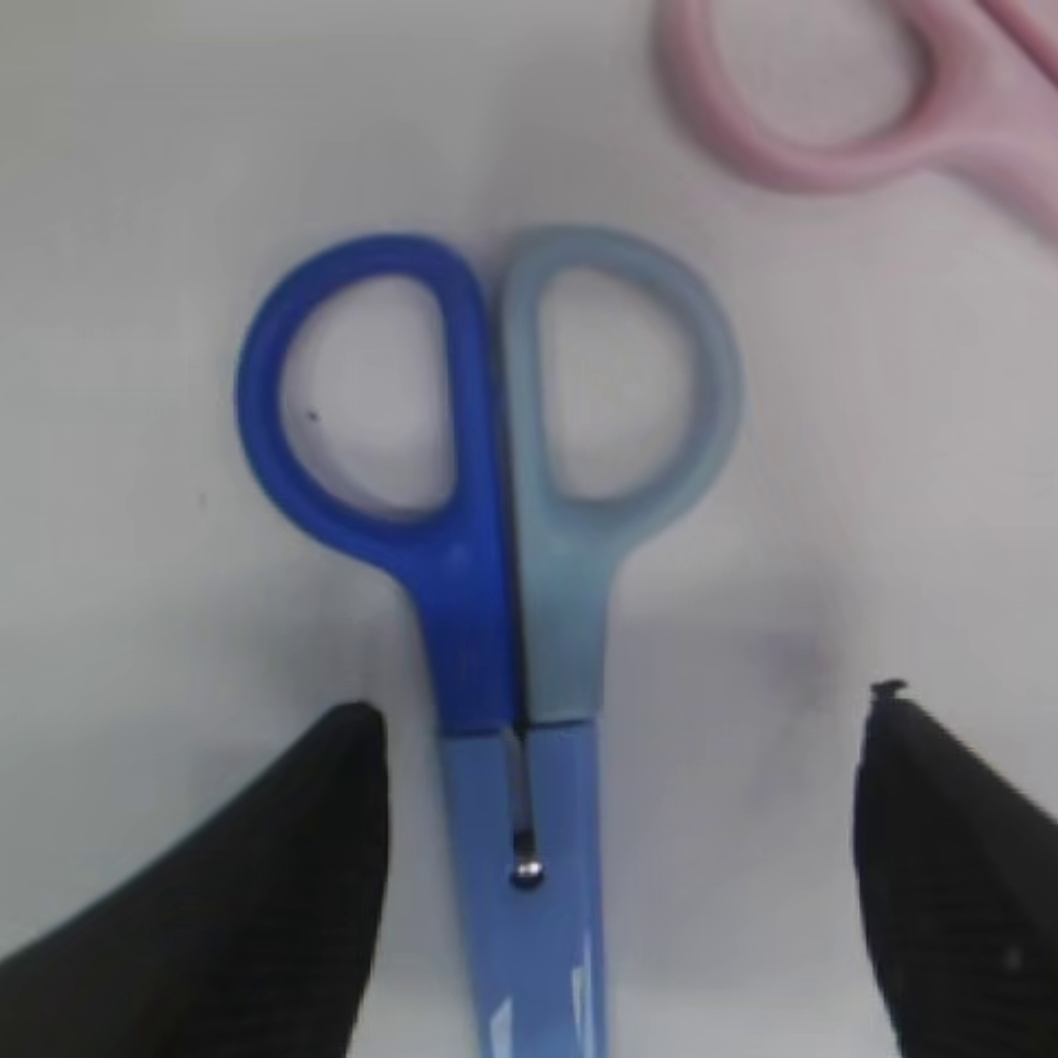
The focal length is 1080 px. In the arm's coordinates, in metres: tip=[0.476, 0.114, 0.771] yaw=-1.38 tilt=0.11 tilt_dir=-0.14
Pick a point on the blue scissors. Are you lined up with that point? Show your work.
Blue scissors: pixel (505, 598)
Going straight down, the gripper lands at: (621, 738)
Offset right in the picture ≈ -0.014 m
Offset up in the picture ≈ 0.019 m
Picture right, in the arm's axes = (cos(yaw), sin(yaw)) = (cos(-1.38), sin(-1.38)) = (0.190, -0.982)
Picture up, in the arm's axes = (-sin(yaw), cos(yaw)) = (0.982, 0.190)
Move = offset right * picture right + offset up * picture up = -0.014 * (0.190, -0.982) + 0.019 * (0.982, 0.190) = (0.016, 0.017) m
New position = tip + move = (0.476, 0.114) + (0.016, 0.017) = (0.492, 0.131) m
Distance to move = sqrt(0.016^2 + 0.017^2) = 0.023 m
Lined up (within 0.02 m)? 0.023 >= 0.02, so no
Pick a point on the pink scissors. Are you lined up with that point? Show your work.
Pink scissors: pixel (1045, 113)
Going straight down, the gripper lands at: (621, 738)
Offset right in the picture ≈ 0.042 m
Offset up in the picture ≈ 0.070 m
Picture right, in the arm's axes = (cos(yaw), sin(yaw)) = (cos(-1.38), sin(-1.38)) = (0.190, -0.982)
Picture up, in the arm's axes = (-sin(yaw), cos(yaw)) = (0.982, 0.190)
Move = offset right * picture right + offset up * picture up = 0.042 * (0.190, -0.982) + 0.070 * (0.982, 0.190) = (0.077, -0.028) m
New position = tip + move = (0.476, 0.114) + (0.077, -0.028) = (0.553, 0.086) m
Distance to move = sqrt(0.077^2 + (-0.028)^2) = 0.082 m
Lined up (within 0.02 m)? 0.082 >= 0.02, so no
